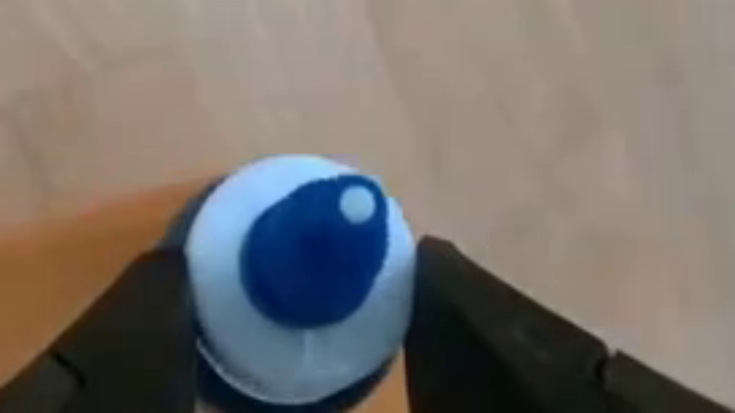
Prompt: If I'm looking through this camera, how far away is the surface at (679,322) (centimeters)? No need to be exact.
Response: 21 centimeters

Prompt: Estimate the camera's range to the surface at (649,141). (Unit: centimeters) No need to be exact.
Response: 20 centimeters

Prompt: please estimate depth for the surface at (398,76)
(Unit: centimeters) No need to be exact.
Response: 19 centimeters

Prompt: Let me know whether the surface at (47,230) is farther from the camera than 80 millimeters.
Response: Yes

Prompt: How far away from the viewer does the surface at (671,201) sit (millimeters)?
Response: 206 millimeters

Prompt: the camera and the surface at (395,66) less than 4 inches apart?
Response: No

